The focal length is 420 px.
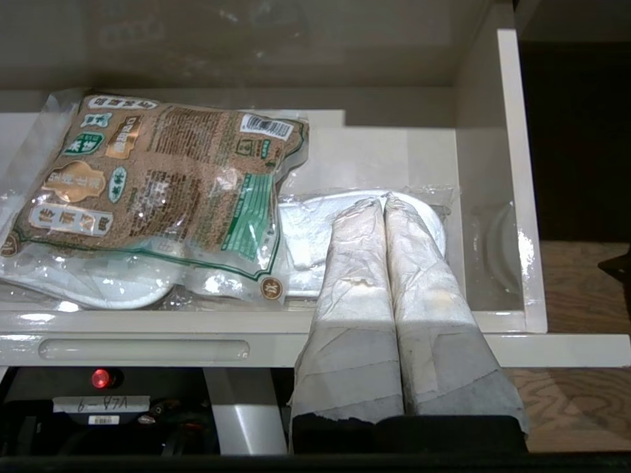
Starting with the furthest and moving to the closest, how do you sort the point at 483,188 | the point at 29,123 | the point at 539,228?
the point at 539,228 > the point at 29,123 > the point at 483,188

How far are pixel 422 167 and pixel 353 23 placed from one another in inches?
6.56

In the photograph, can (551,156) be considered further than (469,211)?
Yes

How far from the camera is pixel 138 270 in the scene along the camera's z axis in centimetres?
40.7

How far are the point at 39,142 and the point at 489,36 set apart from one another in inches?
18.25

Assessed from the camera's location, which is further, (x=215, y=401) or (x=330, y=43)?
(x=215, y=401)

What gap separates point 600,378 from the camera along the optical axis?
0.780m

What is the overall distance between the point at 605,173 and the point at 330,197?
734mm

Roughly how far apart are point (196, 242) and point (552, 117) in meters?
0.840

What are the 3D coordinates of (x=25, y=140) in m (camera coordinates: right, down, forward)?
(-0.313, -0.104, 0.481)

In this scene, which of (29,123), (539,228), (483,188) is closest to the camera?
(483,188)

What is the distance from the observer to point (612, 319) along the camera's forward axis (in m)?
0.797

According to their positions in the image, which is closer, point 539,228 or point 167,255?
point 167,255

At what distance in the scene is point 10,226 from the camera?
42.8 centimetres

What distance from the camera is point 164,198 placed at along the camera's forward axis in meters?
0.423

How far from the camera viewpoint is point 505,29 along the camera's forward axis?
1.089 feet

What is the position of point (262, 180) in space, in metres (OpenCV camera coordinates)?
(-0.051, -0.055, 0.428)

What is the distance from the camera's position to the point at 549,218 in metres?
0.846

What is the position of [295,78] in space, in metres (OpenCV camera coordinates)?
(-0.022, -0.179, 0.484)

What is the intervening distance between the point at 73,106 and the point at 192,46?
6.26 inches

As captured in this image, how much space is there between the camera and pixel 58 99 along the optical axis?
0.509 m

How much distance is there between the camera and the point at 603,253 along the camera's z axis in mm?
822

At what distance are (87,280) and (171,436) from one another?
0.894 ft
